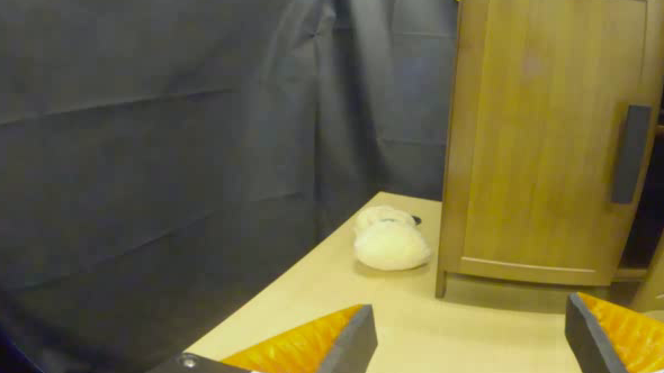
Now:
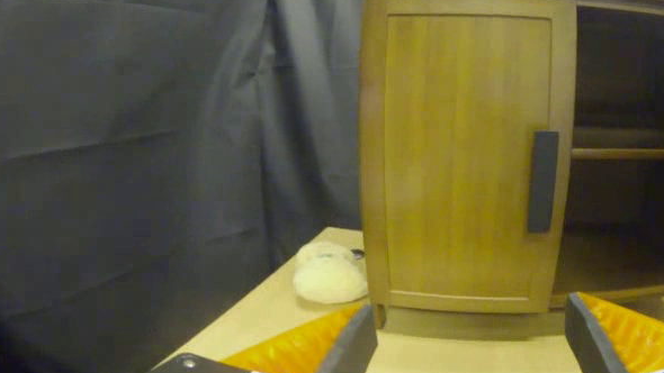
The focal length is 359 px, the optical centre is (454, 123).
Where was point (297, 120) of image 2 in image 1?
[355, 85]
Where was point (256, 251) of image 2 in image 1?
[304, 214]
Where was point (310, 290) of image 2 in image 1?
[370, 255]
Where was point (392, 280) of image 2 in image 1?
[465, 246]
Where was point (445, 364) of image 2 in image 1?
[502, 332]
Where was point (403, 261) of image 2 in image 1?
[479, 227]
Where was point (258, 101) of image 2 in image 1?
[316, 63]
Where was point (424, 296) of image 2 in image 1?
[494, 264]
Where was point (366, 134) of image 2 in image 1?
[461, 97]
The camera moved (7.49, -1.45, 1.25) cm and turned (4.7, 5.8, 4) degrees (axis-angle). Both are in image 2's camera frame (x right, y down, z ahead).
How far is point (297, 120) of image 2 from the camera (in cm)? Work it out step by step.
Same point in image 1: (355, 85)
Lens distortion: too large to triangulate
Depth by eye: about 121.6 cm
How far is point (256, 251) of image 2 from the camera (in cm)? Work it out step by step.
Same point in image 1: (304, 214)
Lens distortion: too large to triangulate
Depth by eye: about 100.9 cm
